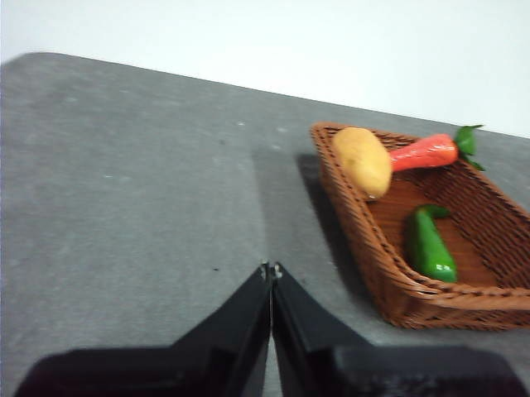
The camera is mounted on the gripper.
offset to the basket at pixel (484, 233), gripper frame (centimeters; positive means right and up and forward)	[+21.8, -9.7, +23.5]
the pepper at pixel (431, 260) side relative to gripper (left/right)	right
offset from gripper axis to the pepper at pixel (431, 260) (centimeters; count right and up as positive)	[+12.9, -8.1]
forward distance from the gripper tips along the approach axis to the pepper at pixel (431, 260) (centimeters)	15.3
